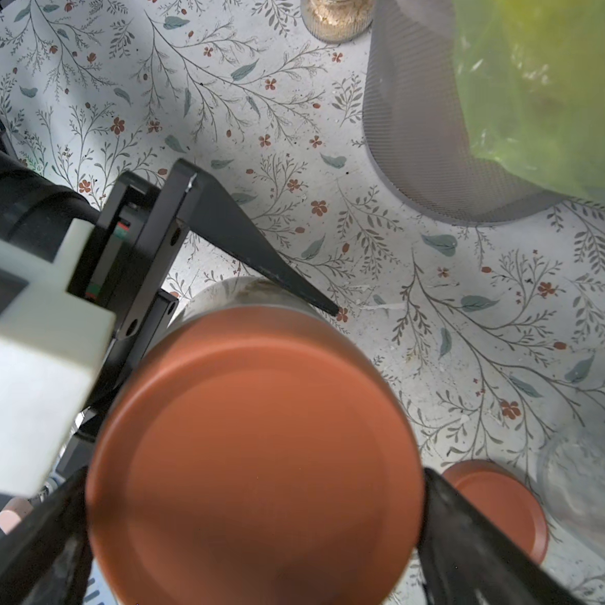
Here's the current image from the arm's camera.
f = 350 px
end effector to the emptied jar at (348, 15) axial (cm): 36.4
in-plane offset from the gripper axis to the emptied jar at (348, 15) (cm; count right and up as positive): (8.6, 16.4)
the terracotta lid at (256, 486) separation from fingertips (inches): 0.6
